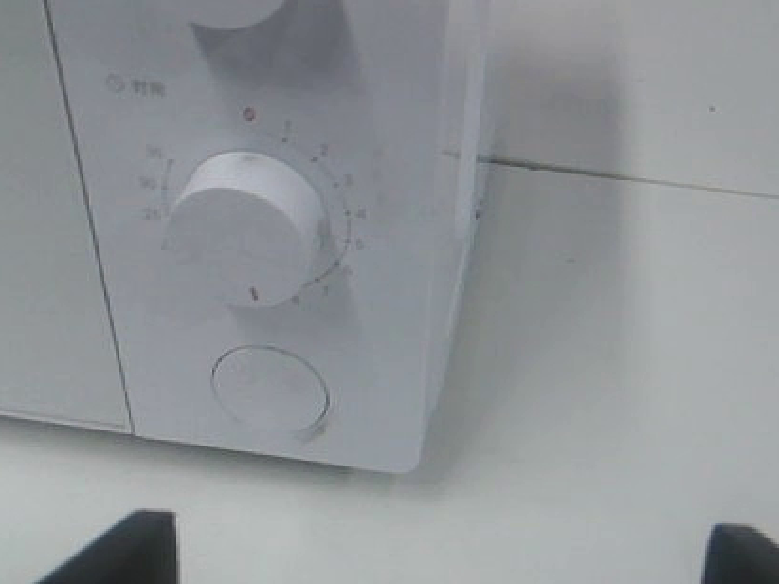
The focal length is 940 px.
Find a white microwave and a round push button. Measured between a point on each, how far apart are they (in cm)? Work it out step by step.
White microwave: at (160, 154), depth ≈ 24.0 cm
Round push button: at (270, 389), depth ≈ 28.3 cm
Offset in the image plane ≈ 6.5 cm
Depth offset = 28.3 − 24.0 = 4.3 cm
Straight-line distance = √(offset in the image plane² + depth offset²) = √(6.5² + 4.3²) = 7.8 cm
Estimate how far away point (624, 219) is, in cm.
47.2
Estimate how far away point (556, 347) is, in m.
0.386
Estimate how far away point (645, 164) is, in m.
0.521
